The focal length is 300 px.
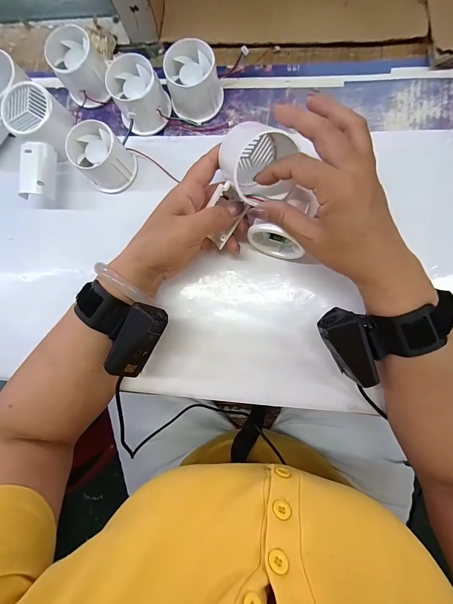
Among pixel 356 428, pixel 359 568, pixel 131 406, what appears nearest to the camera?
pixel 359 568

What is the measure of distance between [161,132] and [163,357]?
25.6 centimetres

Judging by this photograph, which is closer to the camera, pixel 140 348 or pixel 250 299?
pixel 140 348

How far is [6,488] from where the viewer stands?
222 millimetres

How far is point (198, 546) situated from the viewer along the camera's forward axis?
192mm

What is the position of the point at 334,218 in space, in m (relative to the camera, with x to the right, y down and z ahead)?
(0.078, -0.060, 0.214)

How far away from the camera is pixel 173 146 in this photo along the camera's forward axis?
0.335m

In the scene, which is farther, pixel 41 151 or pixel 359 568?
pixel 41 151

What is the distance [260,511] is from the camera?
0.704ft

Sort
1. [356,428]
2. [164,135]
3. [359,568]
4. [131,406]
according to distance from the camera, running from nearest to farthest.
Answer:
[359,568]
[164,135]
[356,428]
[131,406]

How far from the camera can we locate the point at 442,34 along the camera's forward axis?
0.296m

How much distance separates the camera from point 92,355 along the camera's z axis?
27.7 centimetres

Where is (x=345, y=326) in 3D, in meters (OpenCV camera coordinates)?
(0.096, 0.020, 0.236)

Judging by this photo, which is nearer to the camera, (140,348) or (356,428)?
(140,348)

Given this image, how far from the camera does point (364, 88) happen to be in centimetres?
31.7

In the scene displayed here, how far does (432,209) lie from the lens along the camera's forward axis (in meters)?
0.300

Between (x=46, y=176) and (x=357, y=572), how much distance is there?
429 millimetres

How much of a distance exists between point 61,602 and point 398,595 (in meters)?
0.187

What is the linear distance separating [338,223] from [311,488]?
0.663ft

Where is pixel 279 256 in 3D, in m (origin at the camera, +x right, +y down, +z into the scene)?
(0.053, -0.046, 0.296)

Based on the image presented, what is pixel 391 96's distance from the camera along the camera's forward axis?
0.312 meters

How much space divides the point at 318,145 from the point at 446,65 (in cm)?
21.1

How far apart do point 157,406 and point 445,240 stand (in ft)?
1.531
